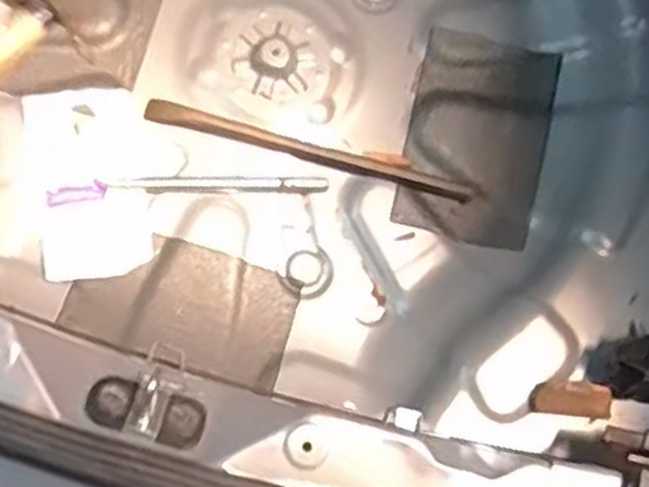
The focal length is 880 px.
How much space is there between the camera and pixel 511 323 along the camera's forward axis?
2.954 ft

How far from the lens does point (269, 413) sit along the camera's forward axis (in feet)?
2.399

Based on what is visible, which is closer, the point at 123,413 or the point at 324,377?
the point at 123,413

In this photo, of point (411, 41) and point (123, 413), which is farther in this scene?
point (411, 41)

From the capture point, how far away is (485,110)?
1.017m

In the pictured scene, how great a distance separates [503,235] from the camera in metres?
0.961

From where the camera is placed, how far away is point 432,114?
1004 mm

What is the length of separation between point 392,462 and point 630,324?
12.55 inches

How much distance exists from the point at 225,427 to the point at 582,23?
0.591 m

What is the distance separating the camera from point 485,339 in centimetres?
89.4

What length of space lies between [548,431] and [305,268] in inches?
11.62

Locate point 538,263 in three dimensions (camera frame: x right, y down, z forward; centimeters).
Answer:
(21.7, 2.3, 93.1)

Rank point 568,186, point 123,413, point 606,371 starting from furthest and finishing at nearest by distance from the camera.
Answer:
point 568,186 > point 606,371 > point 123,413

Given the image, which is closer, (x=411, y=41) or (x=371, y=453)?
(x=371, y=453)

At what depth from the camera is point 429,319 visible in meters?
0.923

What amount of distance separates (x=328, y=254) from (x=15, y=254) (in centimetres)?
32.6

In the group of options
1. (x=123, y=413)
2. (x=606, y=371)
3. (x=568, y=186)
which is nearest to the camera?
(x=123, y=413)

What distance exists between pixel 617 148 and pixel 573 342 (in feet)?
0.693

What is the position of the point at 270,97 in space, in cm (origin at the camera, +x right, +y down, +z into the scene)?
(-6.0, -15.4, 95.2)

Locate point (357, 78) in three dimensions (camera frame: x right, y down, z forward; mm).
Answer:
(33, -178, 985)

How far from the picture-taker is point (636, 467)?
75.4 centimetres

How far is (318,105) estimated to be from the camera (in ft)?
3.175

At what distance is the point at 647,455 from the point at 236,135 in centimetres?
50.8
